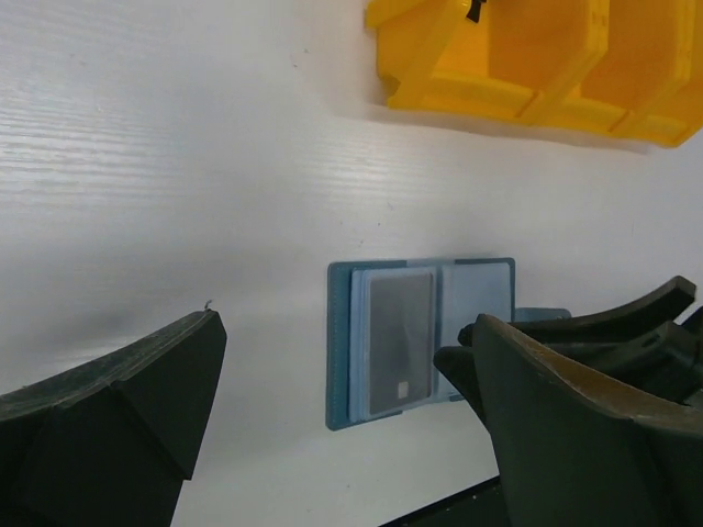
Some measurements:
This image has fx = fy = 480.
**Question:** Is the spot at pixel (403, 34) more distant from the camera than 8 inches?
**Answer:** Yes

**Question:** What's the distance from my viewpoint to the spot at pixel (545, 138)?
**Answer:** 15.3 inches

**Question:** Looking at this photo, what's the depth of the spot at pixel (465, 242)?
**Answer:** 13.5 inches

